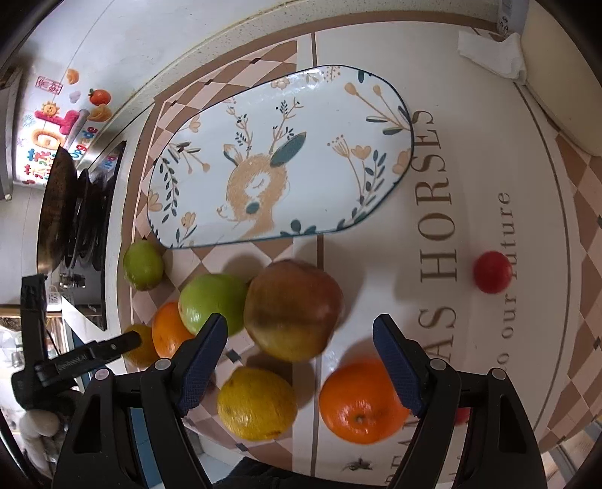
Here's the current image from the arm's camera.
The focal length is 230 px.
Is the worktop at (470, 180) more remote from the camera than point (134, 255)?
Answer:
No
Could you figure out which of the plate at (278, 158) and point (469, 329) is farther away?
Answer:
The plate at (278, 158)
Could you work out the distance between the worktop at (470, 180) and the brown-red apple at (294, 310)? Use mm. No need to be exact.
Answer:
159 millimeters
